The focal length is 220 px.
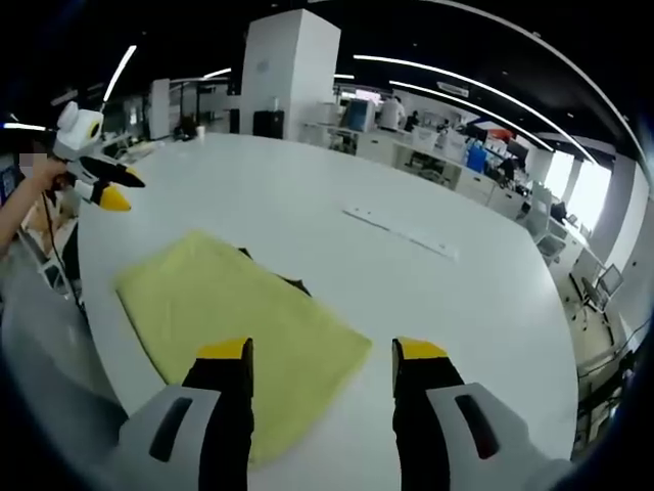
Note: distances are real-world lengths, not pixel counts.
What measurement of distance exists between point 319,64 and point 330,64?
11.02 inches

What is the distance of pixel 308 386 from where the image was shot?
7.62 inches

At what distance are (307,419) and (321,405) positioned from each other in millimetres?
22

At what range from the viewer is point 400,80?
170.42 inches

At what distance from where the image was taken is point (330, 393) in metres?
0.190

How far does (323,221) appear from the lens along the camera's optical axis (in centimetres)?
47.8

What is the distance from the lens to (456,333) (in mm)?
266

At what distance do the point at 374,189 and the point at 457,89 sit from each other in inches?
236.00

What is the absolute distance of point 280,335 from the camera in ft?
0.799

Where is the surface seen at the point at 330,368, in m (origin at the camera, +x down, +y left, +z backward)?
(0.134, -0.008, -0.213)

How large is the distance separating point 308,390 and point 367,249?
284 millimetres

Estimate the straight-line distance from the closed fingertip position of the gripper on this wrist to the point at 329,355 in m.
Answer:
0.121

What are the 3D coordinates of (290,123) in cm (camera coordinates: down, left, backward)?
(-162.9, 42.9, -249.6)

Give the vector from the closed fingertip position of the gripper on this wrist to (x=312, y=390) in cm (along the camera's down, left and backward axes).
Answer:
(9.3, 2.3, -6.2)

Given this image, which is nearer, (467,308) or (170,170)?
(467,308)

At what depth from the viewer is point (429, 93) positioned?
4258mm

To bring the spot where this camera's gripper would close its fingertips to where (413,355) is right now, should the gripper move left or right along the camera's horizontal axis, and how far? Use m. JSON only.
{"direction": "right", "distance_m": 0.029}

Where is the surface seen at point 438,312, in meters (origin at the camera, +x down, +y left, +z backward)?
(0.104, -0.184, -0.299)

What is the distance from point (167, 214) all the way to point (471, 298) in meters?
0.695

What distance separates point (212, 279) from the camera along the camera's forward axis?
29.6 cm

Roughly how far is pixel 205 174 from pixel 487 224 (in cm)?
103.4

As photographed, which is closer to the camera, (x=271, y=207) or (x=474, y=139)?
(x=271, y=207)

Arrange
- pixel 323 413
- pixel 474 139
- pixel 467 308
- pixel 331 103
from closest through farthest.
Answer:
pixel 323 413 → pixel 467 308 → pixel 331 103 → pixel 474 139

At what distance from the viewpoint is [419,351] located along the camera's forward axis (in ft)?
0.276

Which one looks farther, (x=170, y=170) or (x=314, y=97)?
(x=314, y=97)

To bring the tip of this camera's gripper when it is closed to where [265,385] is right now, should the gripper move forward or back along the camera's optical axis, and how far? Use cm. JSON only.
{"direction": "forward", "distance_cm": 6.0}

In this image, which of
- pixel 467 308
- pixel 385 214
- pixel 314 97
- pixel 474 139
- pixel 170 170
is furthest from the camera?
pixel 474 139
